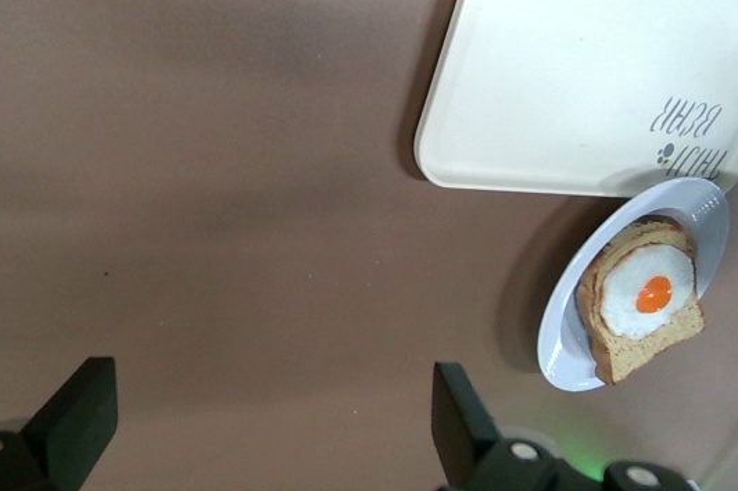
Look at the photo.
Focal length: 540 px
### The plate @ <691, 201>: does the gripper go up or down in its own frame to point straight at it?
Up

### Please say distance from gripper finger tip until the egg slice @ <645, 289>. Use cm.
41.4 centimeters

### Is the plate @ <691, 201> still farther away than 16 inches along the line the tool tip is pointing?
No

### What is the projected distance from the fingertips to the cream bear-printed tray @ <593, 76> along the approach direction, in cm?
22.5 centimeters

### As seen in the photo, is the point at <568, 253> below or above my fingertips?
Above

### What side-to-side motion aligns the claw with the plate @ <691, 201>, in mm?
329 millimeters right

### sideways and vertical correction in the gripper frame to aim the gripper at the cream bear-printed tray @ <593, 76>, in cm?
21.0 centimeters right, 12.1 centimeters up

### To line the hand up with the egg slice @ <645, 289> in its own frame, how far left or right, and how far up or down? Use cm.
29.5 centimeters right, 4.9 centimeters down

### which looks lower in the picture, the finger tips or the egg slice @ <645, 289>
The finger tips

